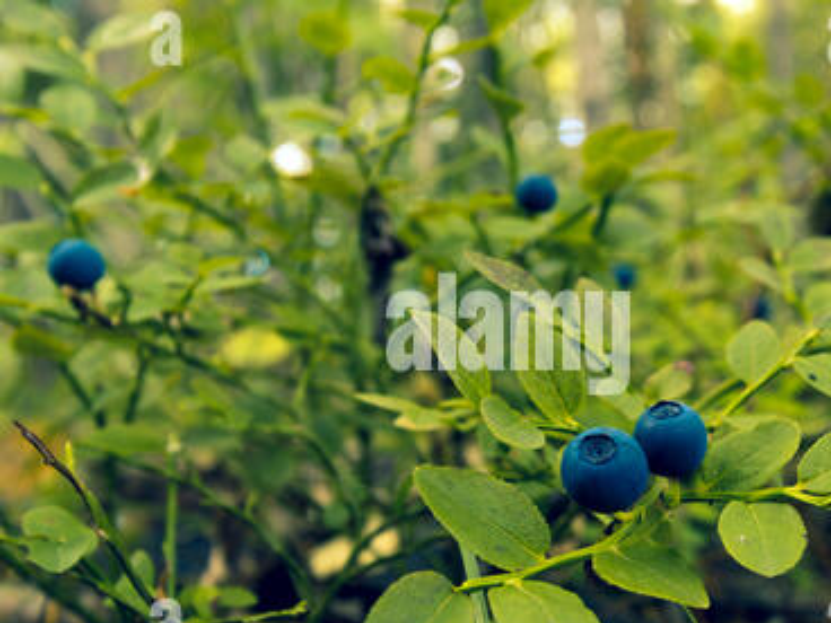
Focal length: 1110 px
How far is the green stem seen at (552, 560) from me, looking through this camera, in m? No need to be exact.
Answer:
0.10 m
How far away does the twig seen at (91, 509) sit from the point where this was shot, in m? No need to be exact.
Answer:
0.11 m
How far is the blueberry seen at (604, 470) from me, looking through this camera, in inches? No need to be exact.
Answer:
4 in
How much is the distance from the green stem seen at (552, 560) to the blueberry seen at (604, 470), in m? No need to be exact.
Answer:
0.01 m
